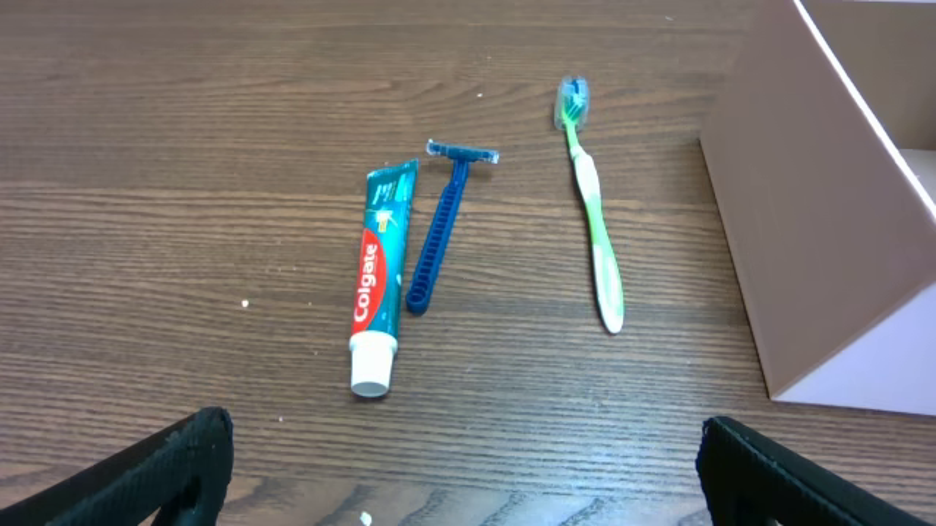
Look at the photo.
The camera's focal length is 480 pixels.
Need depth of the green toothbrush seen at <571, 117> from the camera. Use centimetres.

31.1 cm

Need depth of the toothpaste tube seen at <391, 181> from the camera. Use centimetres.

26.8 cm

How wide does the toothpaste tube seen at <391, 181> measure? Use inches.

0.8 in

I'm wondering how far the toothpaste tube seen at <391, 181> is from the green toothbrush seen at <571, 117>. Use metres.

0.128 m

